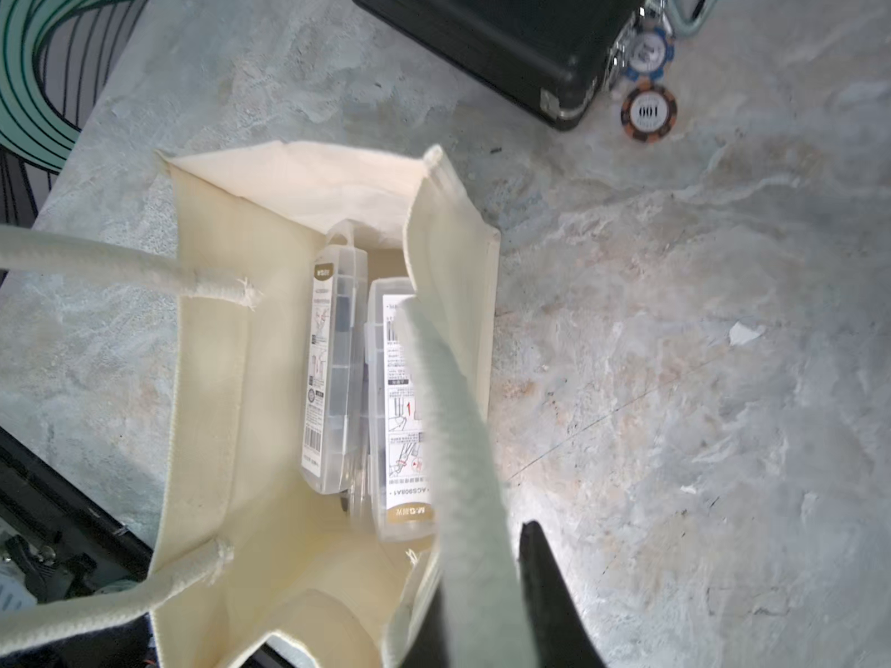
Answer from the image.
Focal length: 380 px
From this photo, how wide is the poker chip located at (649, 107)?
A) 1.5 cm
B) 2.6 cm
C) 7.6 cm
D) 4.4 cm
D
